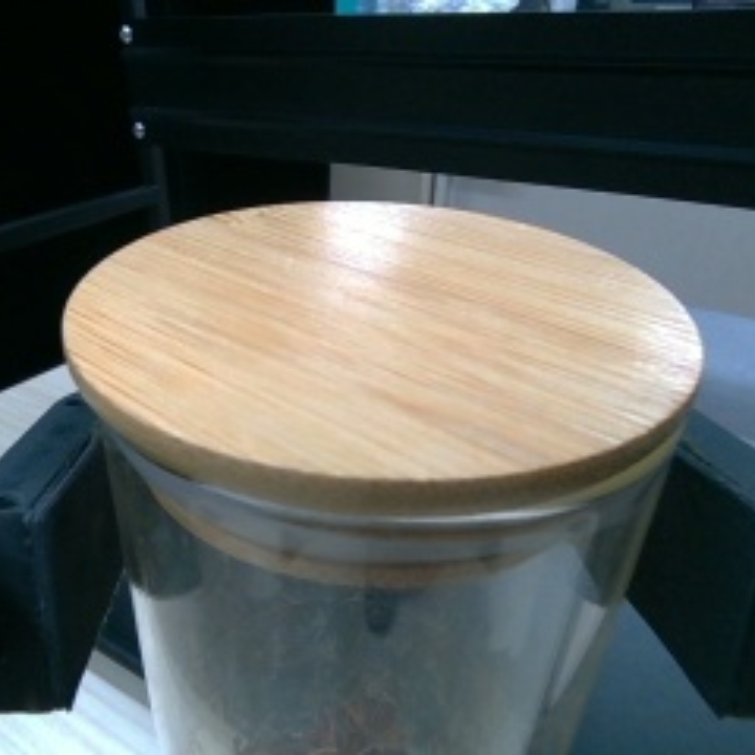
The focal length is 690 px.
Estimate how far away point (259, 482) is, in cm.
5.4
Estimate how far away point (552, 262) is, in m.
0.087
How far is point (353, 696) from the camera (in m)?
0.063
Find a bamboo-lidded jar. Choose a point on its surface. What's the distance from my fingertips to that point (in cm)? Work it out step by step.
Where the fingertips would meet: at (352, 417), depth ≈ 11.2 cm
Bamboo-lidded jar: at (388, 379), depth ≈ 6.4 cm
Ahead = object depth - fingertip depth = 6.4 - 11.2 = -4.8 cm
Right of the fingertips ≈ 0.0 cm
Down from the fingertips ≈ -0.6 cm
Straight-line distance = √(ahead² + right² + down²) = √((-4.8)² + 0.0² + (-0.6)²) = 4.8 cm
